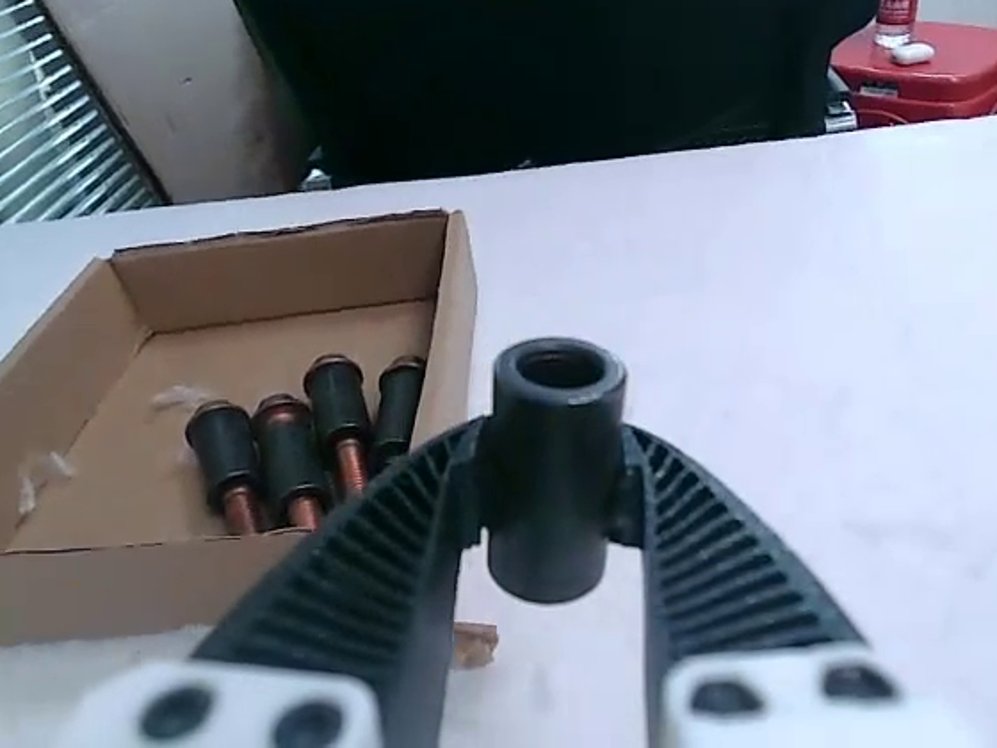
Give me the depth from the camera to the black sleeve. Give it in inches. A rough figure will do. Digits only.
4
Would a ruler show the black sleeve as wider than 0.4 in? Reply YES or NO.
YES
